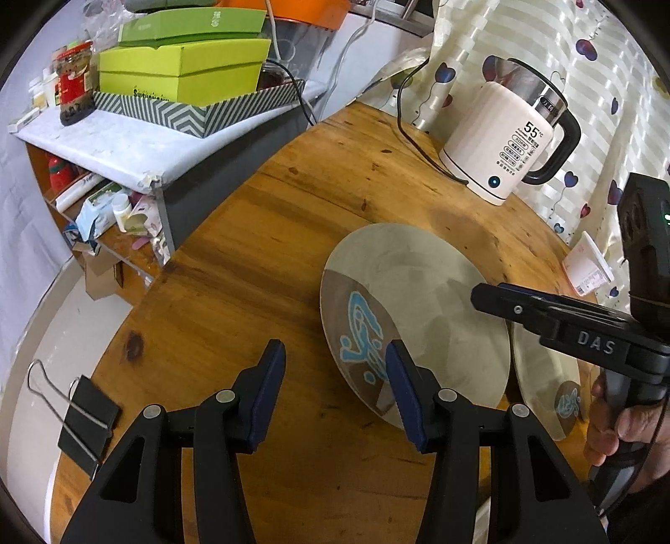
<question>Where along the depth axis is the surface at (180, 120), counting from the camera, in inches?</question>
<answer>7.9 in</answer>
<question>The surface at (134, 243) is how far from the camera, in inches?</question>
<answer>15.7 in</answer>
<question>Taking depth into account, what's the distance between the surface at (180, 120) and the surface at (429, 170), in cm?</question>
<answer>32.5 cm</answer>
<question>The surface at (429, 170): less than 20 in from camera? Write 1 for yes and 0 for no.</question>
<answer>1</answer>
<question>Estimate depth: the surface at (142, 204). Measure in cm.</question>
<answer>39.7 cm</answer>
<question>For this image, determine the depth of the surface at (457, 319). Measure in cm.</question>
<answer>17.1 cm</answer>
